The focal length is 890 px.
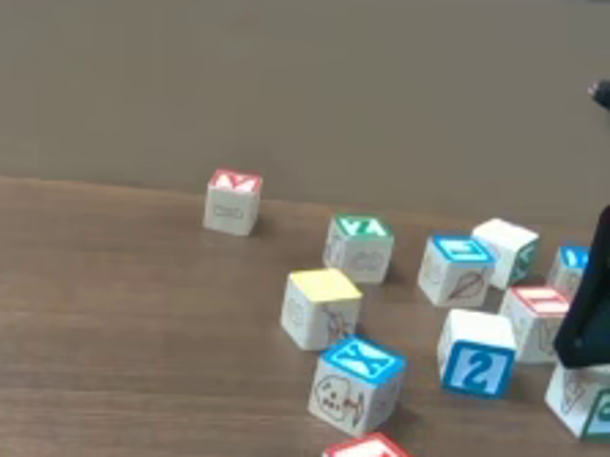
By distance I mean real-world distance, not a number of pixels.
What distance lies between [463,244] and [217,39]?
0.667 ft

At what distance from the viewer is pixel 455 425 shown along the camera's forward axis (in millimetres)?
422

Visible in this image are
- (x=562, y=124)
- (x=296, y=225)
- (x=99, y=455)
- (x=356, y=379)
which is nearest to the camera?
(x=99, y=455)

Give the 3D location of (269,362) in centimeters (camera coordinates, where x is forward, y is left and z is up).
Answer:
(44.2, 1.9, -6.7)

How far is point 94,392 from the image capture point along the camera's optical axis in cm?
39.5

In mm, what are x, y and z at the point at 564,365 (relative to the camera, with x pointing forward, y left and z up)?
(417, -115, -63)

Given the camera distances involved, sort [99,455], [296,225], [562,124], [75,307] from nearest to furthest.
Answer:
[99,455] → [75,307] → [296,225] → [562,124]

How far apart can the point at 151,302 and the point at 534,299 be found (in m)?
0.202

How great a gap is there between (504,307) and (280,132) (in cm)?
20.4

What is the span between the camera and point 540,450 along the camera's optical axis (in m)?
0.416

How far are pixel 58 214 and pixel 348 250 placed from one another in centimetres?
18.4

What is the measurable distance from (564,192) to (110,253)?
0.328m

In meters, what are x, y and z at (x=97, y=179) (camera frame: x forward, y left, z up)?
(0.612, 0.146, 0.034)

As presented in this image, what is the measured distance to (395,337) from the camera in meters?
0.486

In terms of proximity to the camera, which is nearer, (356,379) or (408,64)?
(356,379)

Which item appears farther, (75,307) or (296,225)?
(296,225)

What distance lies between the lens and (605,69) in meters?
0.626

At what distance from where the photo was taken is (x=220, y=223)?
56.7 cm

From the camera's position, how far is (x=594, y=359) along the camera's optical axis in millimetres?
403

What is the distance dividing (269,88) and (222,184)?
0.080 meters

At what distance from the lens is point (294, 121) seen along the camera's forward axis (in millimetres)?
613

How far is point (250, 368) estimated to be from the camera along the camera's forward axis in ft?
1.425
